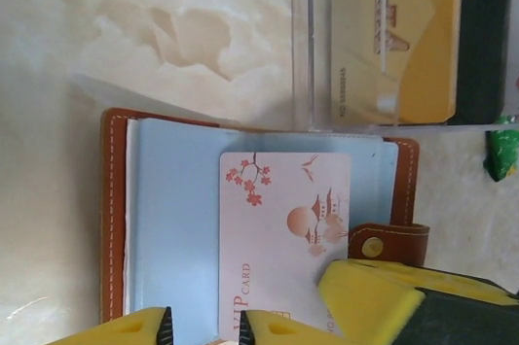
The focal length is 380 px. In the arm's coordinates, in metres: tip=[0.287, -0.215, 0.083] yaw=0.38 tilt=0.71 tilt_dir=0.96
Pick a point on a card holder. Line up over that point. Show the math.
Card holder: pixel (115, 215)
Where the gripper would land: (121, 274)
Offset right in the image: about -0.001 m
Offset up in the image: about 0.021 m
Image right, in the arm's axes = (cos(yaw), sin(yaw)) = (cos(0.38), sin(0.38)) = (0.929, 0.371)
Image up, in the arm's axes = (-sin(yaw), cos(yaw)) = (-0.371, 0.929)
Move = offset right * image right + offset up * image up = -0.001 * (0.929, 0.371) + 0.021 * (-0.371, 0.929) = (-0.009, 0.019) m
New position = tip + move = (0.287, -0.215) + (-0.009, 0.019) = (0.278, -0.196) m
Distance to move = sqrt((-0.009)^2 + 0.019^2) = 0.021 m
Already lined up (within 0.02 m)? 0.021 >= 0.02, so no
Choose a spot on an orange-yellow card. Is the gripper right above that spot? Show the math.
Orange-yellow card: pixel (386, 49)
Where the gripper would land: (121, 274)
Offset right in the image: about 0.134 m
Offset up in the image: about 0.095 m
Image right, in the arm's axes = (cos(yaw), sin(yaw)) = (cos(0.38), sin(0.38)) = (0.929, 0.371)
Image up, in the arm's axes = (-sin(yaw), cos(yaw)) = (-0.371, 0.929)
Move = offset right * image right + offset up * image up = 0.134 * (0.929, 0.371) + 0.095 * (-0.371, 0.929) = (0.089, 0.138) m
New position = tip + move = (0.287, -0.215) + (0.089, 0.138) = (0.376, -0.077) m
Distance to move = sqrt(0.089^2 + 0.138^2) = 0.164 m
Lined up (within 0.02 m)? 0.164 >= 0.02, so no
